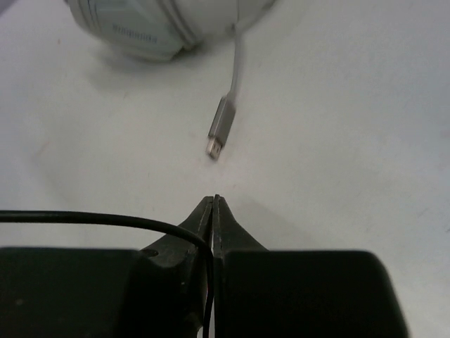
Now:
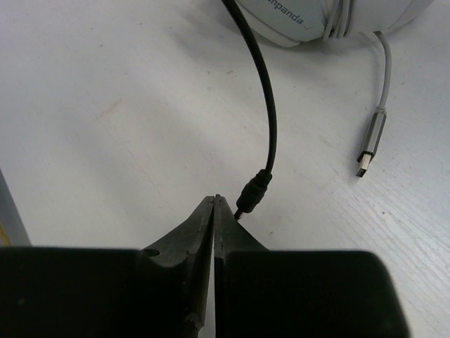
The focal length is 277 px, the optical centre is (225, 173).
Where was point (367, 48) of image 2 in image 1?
[231, 42]
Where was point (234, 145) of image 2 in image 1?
[125, 156]
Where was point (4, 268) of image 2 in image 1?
on the gripper
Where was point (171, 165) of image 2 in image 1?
[80, 184]
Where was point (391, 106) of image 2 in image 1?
[248, 90]
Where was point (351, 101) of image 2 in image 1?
[216, 94]
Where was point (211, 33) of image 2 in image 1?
[114, 65]
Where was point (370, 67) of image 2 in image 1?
[234, 59]
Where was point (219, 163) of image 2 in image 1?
[114, 173]
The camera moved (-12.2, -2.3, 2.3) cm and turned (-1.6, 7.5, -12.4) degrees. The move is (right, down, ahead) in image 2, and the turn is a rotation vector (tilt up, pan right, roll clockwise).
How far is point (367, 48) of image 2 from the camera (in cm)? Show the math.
Same point in image 1: (231, 42)
Lens distortion: small
Without the rotation = (231, 42) rotated by (1.6, -7.5, 12.4) degrees = (224, 33)
Shift in x = 224 - 367 = -143 px
Pixels from centre = 224 - 225 = -1 px
Depth = (focal length * move right - pixels from centre * move ahead) / shift = (277 * (-12.2) - (-1) * 2.3) / (-143) = (-3379.4 - (-2.3)) / (-143) = -3377.1 / (-143) = 23.6 cm
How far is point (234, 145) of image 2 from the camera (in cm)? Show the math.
Same point in image 1: (125, 156)
Lens distortion: small
Without the rotation = (125, 156) rotated by (1.6, -7.5, 12.4) degrees = (89, 121)
Shift in x = 89 - 234 = -145 px
Pixels from centre = 89 - 225 = -136 px
Depth = (focal length * move right - pixels from centre * move ahead) / shift = (277 * (-12.2) - (-136) * 2.3) / (-145) = (-3379.4 - (-312.8)) / (-145) = -3066.6 / (-145) = 21.1 cm
